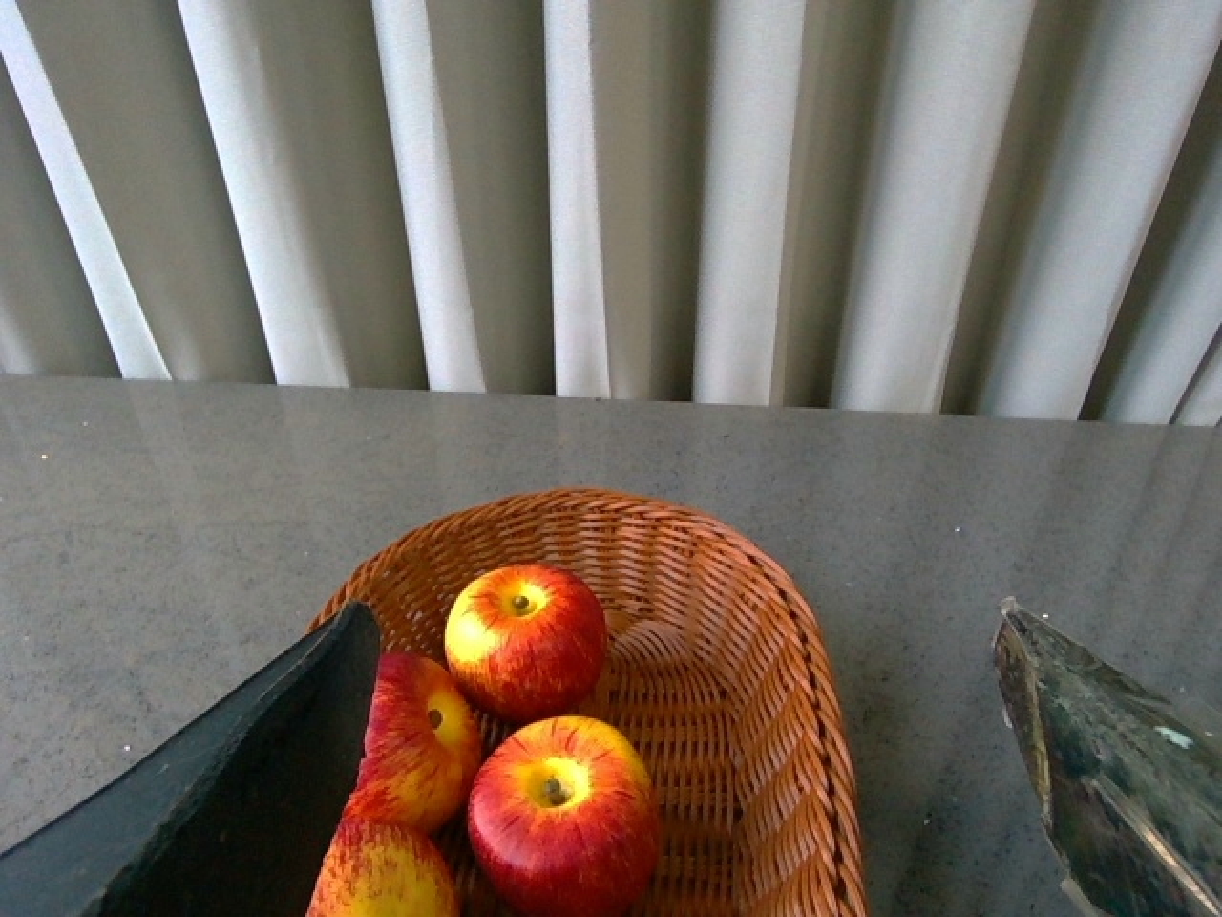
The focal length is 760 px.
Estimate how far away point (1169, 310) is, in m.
0.609
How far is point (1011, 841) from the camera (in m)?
0.331
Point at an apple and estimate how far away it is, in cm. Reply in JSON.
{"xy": [562, 807], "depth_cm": 26.0}
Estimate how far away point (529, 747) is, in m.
0.281
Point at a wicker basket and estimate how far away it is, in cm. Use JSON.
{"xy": [715, 682], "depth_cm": 38.6}
